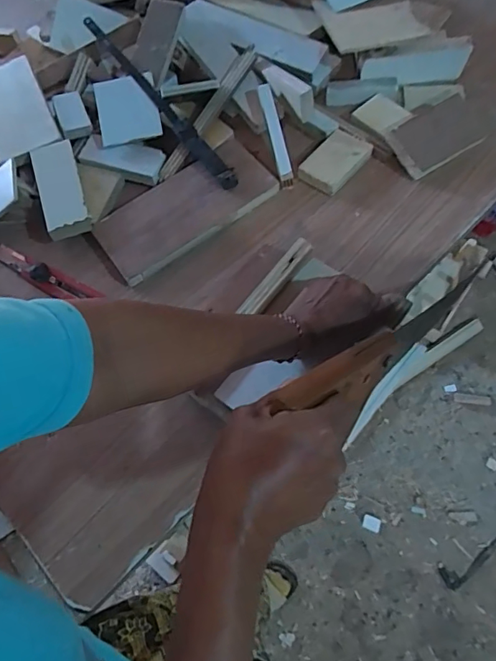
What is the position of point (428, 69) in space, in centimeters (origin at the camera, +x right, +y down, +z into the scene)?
(22.2, -32.4, 62.8)

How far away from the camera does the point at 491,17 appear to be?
0.698 m

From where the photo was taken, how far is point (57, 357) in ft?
0.796

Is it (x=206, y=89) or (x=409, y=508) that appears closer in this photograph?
(x=206, y=89)

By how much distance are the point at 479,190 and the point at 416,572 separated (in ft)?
2.870

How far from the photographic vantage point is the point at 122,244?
0.551 meters

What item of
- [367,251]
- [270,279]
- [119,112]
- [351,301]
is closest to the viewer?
[351,301]

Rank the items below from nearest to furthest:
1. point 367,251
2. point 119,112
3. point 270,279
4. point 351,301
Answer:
point 351,301, point 270,279, point 367,251, point 119,112

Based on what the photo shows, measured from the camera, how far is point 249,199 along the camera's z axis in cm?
56.9

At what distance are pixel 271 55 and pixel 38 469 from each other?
580 mm

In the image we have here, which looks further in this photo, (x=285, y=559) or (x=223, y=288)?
(x=285, y=559)

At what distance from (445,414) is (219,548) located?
112.1 cm

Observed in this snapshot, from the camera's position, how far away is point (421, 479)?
3.909ft

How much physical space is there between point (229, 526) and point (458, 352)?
117.1 centimetres

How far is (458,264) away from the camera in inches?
53.13

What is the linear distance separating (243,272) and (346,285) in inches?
5.67

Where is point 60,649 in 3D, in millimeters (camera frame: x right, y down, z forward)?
(-88, 150, 221)

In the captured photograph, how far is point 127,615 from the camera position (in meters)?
0.442

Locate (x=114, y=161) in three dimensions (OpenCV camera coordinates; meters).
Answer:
(-0.167, -0.211, 0.600)

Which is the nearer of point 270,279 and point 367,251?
point 270,279

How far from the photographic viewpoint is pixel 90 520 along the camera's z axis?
17.62 inches

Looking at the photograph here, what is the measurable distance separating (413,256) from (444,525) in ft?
2.766

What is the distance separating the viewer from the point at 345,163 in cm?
58.4
